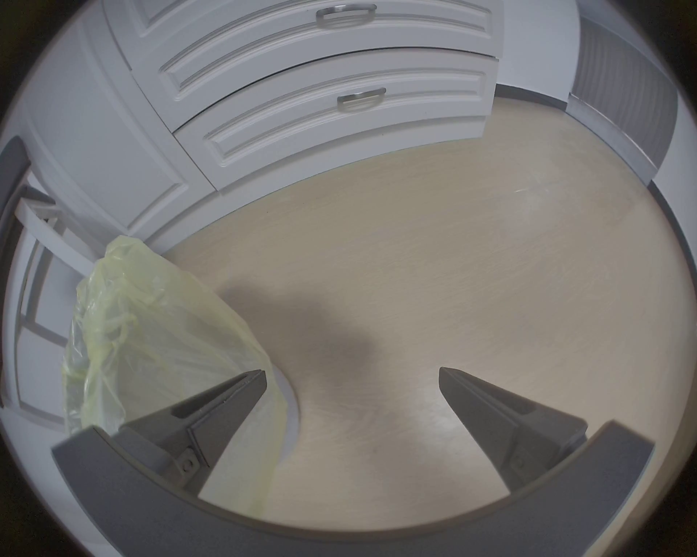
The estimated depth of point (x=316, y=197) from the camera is 42 cm.
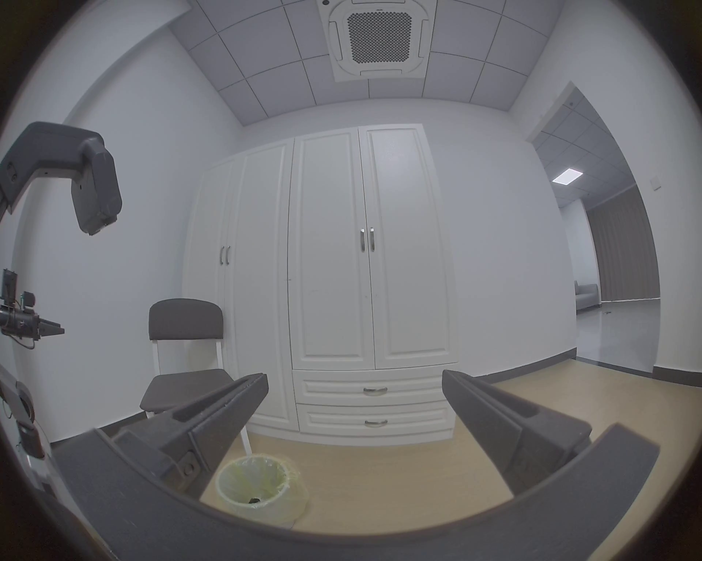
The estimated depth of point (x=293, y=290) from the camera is 89 cm.
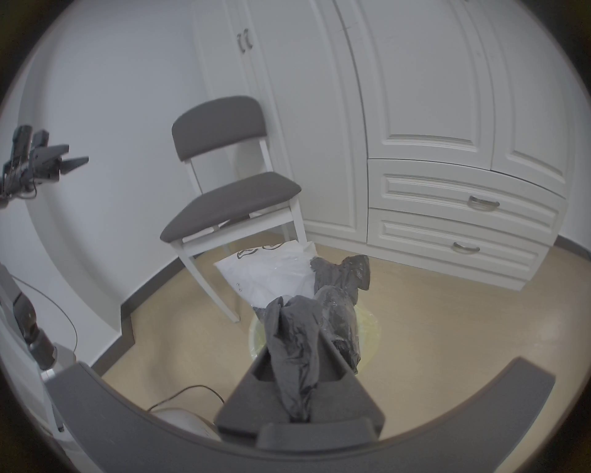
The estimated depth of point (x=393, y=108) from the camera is 34 cm.
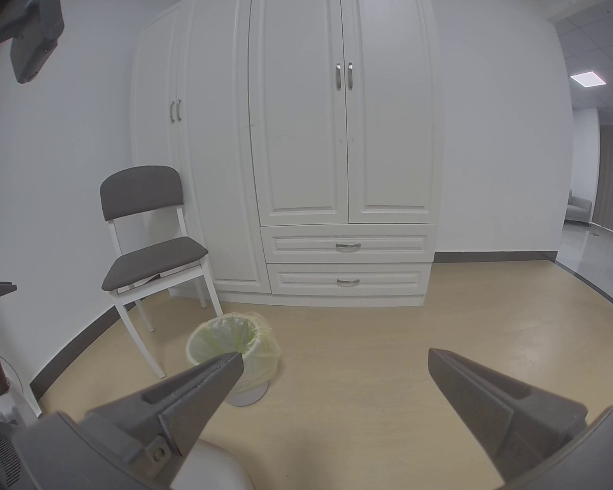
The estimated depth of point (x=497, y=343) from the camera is 58 cm.
